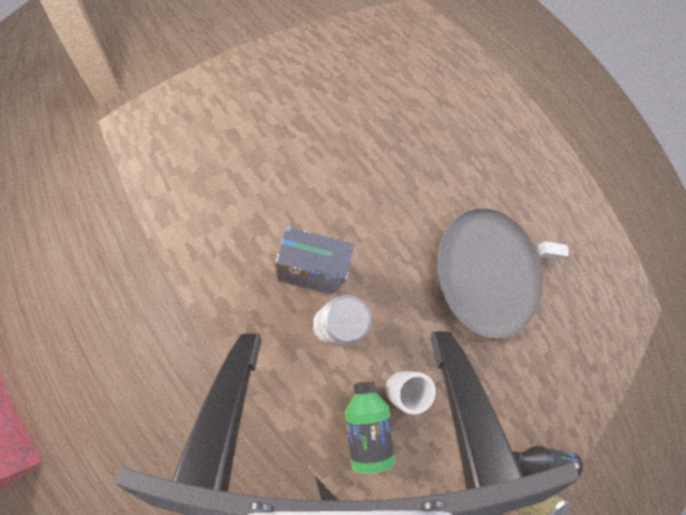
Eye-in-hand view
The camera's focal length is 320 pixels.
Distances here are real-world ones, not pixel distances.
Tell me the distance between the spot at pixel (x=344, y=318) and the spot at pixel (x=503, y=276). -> 13.6 in
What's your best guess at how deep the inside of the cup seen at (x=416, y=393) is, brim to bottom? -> 2.1 in
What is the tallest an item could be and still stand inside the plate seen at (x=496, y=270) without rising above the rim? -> 0.6 in
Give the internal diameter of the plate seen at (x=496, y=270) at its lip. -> 9.0 in
